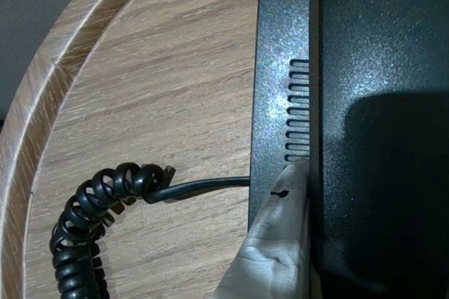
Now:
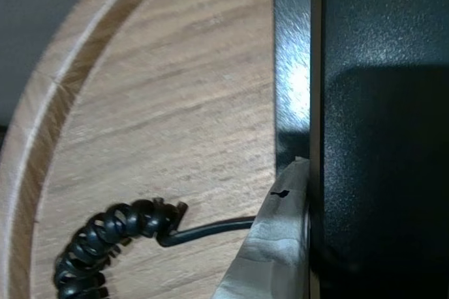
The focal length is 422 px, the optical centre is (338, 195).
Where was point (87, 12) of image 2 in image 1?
[86, 0]
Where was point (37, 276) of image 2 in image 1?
[29, 244]
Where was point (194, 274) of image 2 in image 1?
[174, 247]
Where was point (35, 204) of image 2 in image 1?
[31, 176]
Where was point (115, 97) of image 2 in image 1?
[109, 79]
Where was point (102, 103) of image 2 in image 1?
[97, 85]
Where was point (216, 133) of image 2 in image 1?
[200, 114]
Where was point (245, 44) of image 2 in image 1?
[229, 33]
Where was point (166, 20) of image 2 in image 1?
[158, 10]
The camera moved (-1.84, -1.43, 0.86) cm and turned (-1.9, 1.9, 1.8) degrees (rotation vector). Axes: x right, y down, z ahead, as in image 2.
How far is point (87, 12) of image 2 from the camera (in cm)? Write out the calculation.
Same point in image 1: (86, 0)
Lens distortion: small
With the camera's turn undone = (86, 0) rotated by (1.9, -1.9, -1.8) degrees = (56, -13)
Disparity in x = 56 - 87 = -31 px
Pixels from centre = 56 - 338 = -282 px
Depth = (focal length * move right - pixels from centre * move ahead) / disparity = (422 * (-1.84) - (-282) * 0.86) / (-31) = (-776.48 - (-242.52)) / (-31) = -533.96 / (-31) = 17.2 cm
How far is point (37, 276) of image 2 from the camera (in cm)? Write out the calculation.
Same point in image 1: (29, 244)
Lens distortion: too large to triangulate
Estimated depth: about 18.0 cm
